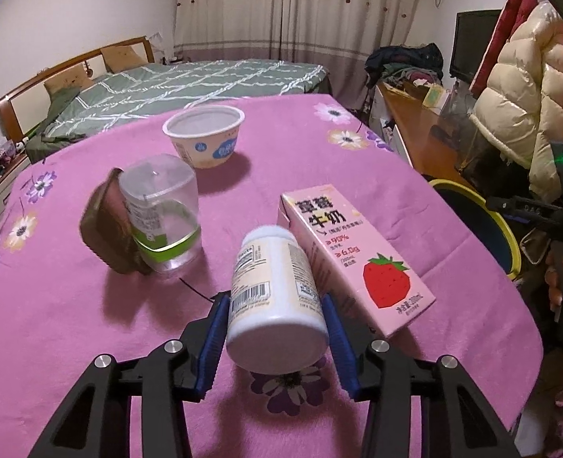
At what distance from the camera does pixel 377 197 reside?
0.819 feet

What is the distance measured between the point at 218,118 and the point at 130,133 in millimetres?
161

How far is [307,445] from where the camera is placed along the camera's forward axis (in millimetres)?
96

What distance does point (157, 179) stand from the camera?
0.431 feet

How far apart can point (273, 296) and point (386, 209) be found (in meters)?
0.182

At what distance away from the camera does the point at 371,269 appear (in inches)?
5.25

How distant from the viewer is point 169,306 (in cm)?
15.0

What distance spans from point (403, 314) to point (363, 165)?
0.224m

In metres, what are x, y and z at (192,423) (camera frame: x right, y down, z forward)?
(-0.050, 0.110, 0.099)

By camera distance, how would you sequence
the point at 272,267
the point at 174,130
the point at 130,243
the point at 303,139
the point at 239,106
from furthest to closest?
the point at 239,106, the point at 303,139, the point at 174,130, the point at 130,243, the point at 272,267

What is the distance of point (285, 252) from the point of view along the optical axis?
0.131 metres

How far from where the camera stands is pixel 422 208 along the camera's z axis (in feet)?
0.803

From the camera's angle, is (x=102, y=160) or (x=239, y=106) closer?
(x=102, y=160)

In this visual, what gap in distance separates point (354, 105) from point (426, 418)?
10.077 feet

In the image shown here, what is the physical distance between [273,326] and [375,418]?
54 mm

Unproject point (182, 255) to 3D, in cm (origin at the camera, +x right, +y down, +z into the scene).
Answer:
(-7.1, 1.9, 16.4)

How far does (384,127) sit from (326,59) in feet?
5.273

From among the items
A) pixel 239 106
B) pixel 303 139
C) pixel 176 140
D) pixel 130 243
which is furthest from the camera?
pixel 239 106

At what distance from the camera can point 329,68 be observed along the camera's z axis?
235.8 centimetres

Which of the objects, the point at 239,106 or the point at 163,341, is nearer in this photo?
the point at 163,341

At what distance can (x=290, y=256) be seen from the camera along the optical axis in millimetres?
131

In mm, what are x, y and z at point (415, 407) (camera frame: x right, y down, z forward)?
(89, 114, 108)
